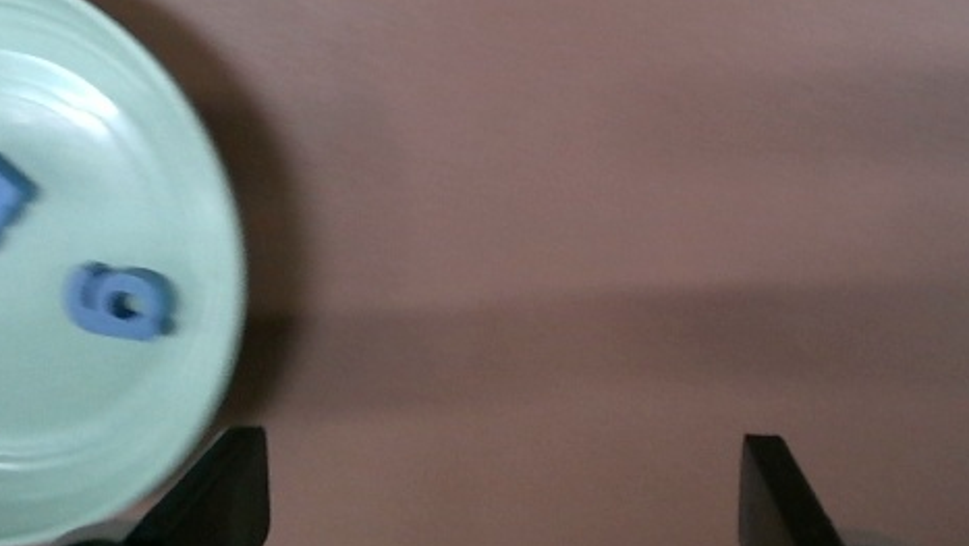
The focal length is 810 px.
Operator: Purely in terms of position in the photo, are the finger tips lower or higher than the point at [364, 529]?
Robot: In the photo, the finger tips appear higher than the point at [364, 529].
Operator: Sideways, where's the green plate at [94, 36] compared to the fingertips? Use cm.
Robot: Probably 13.8 cm left.
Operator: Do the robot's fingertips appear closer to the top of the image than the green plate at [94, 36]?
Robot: No.
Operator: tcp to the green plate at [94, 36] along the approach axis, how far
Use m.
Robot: 0.100 m or so.
